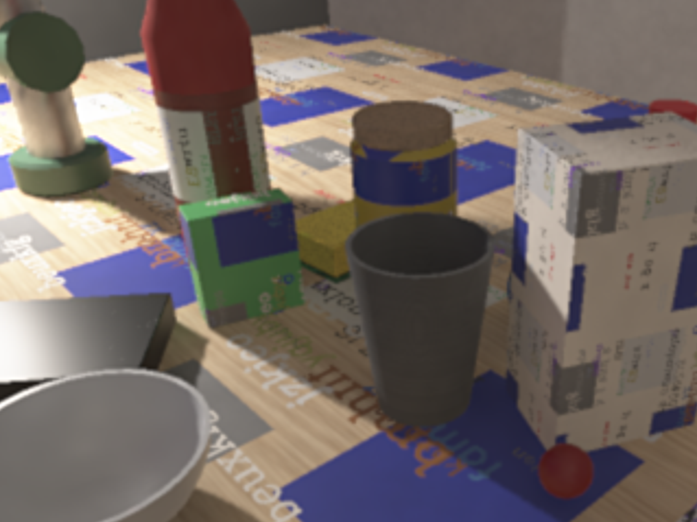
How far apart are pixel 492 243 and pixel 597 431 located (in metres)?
0.12

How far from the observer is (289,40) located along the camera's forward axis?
58.11 inches

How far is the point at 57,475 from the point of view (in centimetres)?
42.5

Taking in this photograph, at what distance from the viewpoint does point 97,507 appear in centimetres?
40.5

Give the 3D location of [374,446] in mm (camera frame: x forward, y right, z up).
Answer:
(433, 15, -109)

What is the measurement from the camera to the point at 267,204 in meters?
0.54

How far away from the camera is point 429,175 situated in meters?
0.49

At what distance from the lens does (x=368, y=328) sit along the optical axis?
426mm

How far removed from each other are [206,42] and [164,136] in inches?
3.27

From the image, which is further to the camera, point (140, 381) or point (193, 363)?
point (193, 363)

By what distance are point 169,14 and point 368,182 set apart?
0.18 m

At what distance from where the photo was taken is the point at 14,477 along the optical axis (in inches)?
16.27

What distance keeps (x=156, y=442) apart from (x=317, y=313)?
0.577ft

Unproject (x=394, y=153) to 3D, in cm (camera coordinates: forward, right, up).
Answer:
(48.2, 3.0, 6.7)

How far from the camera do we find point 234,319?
1.865ft
